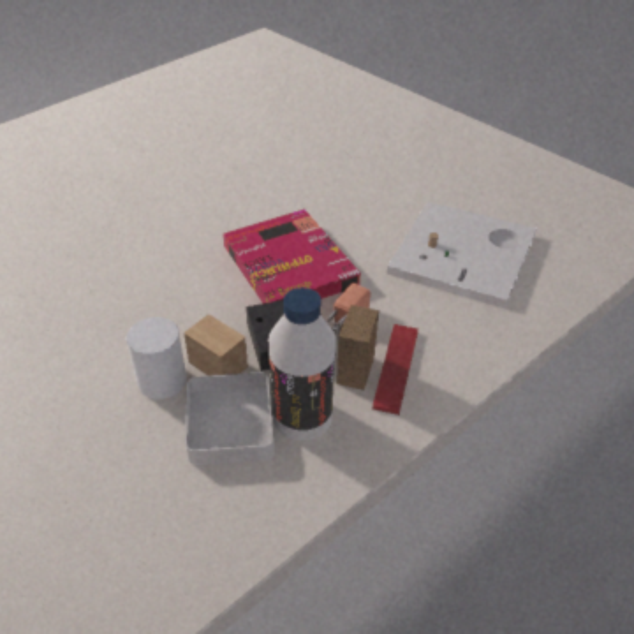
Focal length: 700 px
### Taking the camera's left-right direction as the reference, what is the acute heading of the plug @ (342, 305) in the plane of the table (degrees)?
58°

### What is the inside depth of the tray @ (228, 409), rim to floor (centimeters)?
2.0 centimeters

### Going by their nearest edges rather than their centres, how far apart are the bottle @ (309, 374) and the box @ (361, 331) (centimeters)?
2.3 centimeters

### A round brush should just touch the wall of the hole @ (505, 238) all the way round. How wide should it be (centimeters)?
3.8 centimeters

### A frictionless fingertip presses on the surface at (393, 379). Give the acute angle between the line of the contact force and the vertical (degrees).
0°

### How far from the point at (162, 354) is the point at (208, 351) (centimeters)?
4.9 centimeters

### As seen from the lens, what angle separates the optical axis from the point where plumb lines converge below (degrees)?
46°

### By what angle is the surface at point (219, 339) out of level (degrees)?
0°

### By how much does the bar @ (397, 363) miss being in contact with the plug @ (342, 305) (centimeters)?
3.5 centimeters

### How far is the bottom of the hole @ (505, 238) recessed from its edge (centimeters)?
1.0 centimeters

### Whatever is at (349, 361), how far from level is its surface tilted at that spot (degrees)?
90°

